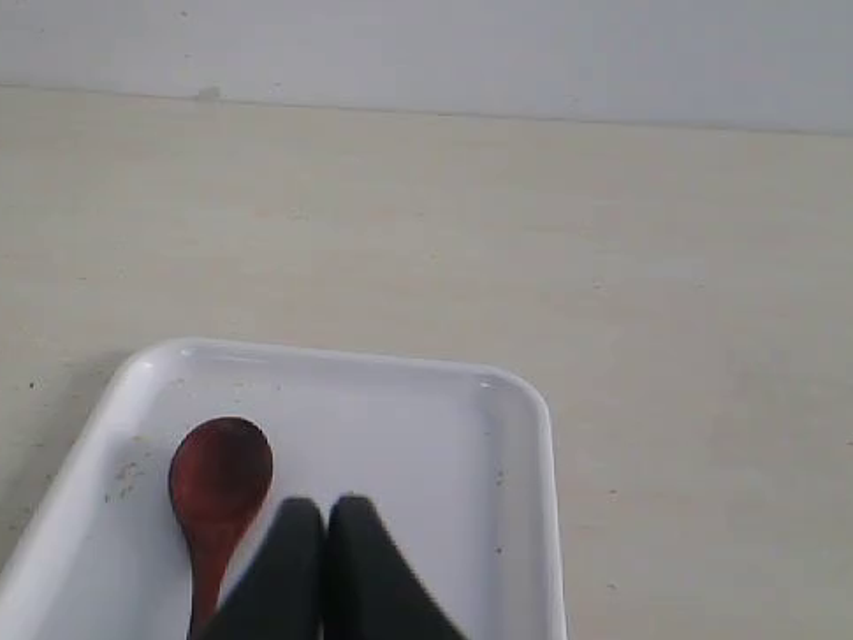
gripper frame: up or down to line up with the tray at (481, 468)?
down

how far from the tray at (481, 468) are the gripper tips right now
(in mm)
267 mm

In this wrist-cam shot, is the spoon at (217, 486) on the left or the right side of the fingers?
left

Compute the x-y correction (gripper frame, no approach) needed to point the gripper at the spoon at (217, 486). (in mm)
left: 46 mm, down: 111 mm

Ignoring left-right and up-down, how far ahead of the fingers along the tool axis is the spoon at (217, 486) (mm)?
206 mm

